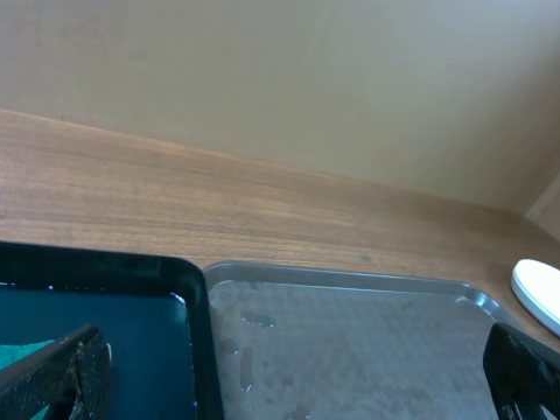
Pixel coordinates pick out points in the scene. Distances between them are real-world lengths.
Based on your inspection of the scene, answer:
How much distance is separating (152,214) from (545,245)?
849mm

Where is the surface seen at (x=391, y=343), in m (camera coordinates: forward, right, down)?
(0.373, 0.112, 0.134)

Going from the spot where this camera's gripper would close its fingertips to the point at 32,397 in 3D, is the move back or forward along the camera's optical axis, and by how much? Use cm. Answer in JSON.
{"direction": "back", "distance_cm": 2.3}

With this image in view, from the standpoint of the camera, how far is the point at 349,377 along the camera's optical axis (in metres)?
0.319

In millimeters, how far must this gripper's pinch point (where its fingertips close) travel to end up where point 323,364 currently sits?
250

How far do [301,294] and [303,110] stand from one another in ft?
1.146

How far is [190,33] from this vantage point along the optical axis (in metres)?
0.516

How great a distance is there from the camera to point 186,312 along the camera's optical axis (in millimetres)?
316

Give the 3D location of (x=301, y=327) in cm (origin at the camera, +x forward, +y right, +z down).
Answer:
(35.0, 2.0, 10.9)

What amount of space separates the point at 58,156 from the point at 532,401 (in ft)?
1.653

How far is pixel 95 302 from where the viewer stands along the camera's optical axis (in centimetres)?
29.4

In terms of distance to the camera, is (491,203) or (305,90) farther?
(491,203)

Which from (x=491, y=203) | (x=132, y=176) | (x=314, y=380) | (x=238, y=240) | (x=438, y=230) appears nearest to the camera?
(x=314, y=380)

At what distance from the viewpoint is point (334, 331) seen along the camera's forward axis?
36.0cm

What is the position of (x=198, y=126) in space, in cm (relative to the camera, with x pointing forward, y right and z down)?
(59.7, -12.6, -13.0)

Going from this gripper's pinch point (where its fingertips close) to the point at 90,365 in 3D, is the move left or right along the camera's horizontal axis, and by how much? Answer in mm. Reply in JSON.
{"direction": "left", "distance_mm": 48}

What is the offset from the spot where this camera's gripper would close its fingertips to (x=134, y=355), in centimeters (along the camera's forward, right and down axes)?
(17.4, -10.5, 6.8)

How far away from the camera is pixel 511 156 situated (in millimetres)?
838

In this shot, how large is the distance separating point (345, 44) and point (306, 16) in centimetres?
7.9

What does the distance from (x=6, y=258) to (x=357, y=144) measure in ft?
1.860

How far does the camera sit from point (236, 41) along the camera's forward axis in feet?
1.766

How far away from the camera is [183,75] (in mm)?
547

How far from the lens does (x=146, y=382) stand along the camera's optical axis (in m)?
0.256

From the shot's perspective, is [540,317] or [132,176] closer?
[132,176]

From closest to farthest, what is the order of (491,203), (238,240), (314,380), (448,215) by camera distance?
(314,380)
(238,240)
(448,215)
(491,203)

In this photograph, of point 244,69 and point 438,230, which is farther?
point 438,230

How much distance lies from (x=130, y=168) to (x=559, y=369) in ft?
1.619
